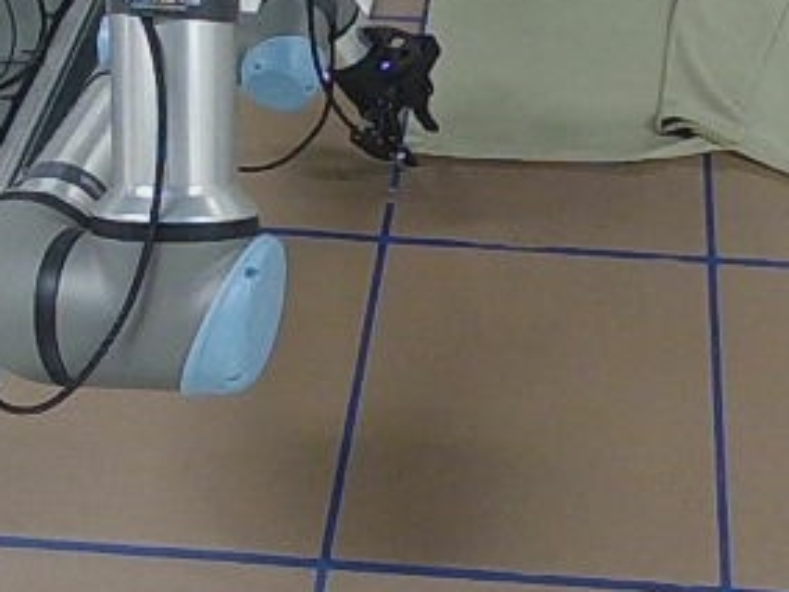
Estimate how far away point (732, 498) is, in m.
1.059
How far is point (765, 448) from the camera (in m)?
1.093
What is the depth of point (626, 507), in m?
1.059
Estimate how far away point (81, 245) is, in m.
0.716
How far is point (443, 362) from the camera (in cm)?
115.3
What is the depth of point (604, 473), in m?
1.078
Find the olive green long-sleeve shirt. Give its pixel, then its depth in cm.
(779, 40), 145.3 cm
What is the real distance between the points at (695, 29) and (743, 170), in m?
0.260
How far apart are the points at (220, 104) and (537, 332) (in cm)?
55.1
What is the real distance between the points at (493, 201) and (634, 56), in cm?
32.7
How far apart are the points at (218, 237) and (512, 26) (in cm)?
85.0
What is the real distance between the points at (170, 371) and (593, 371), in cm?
54.5
